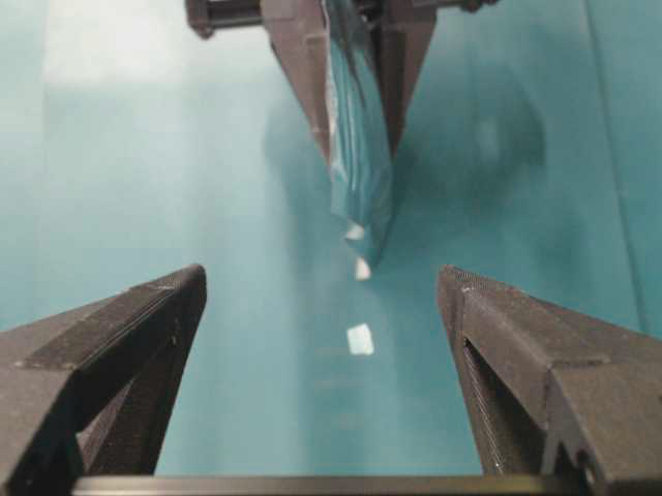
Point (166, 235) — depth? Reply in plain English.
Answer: Along the camera's viewing axis, point (166, 235) is 39cm out.
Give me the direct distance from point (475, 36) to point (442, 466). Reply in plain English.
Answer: The distance of point (475, 36) from point (442, 466) is about 25cm.
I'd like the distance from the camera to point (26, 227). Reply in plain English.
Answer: The distance between the camera and point (26, 227) comes out to 39cm.
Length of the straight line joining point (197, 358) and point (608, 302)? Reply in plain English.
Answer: Point (608, 302) lies at a distance from point (197, 358) of about 23cm.
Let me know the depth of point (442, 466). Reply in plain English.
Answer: The image puts point (442, 466) at a depth of 35cm.
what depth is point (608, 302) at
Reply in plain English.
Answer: Measured from the camera, point (608, 302) is 36cm away.
